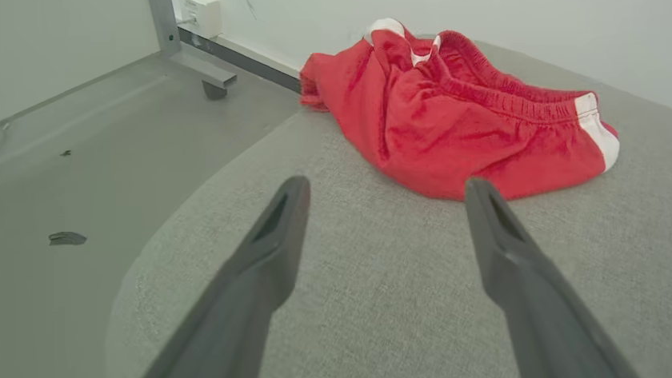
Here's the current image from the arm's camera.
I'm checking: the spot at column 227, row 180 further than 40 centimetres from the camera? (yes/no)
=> No
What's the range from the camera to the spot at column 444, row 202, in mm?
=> 265
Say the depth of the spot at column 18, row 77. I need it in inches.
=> 26.6
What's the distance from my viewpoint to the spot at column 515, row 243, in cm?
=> 7.7
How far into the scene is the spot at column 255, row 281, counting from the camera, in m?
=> 0.077
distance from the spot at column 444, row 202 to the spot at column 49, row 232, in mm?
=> 630
